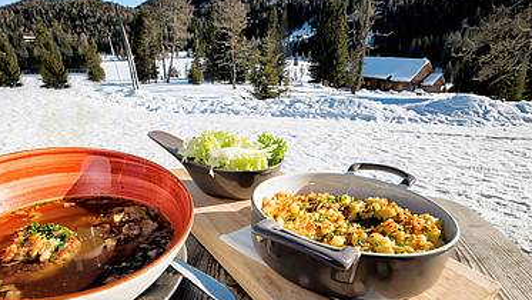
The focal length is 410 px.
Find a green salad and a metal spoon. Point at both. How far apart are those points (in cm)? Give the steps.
Green salad: pixel (234, 150), depth ≈ 47.7 cm
Metal spoon: pixel (206, 283), depth ≈ 29.8 cm
Offset across the image ≈ 11.0 cm
Depth offset = 47.7 - 29.8 = 17.9 cm
Straight-line distance = √(offset across the image² + depth offset²) = √(11.0² + 17.9²) = 21.0 cm
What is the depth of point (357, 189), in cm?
42.2
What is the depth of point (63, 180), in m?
0.426
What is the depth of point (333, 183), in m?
0.432
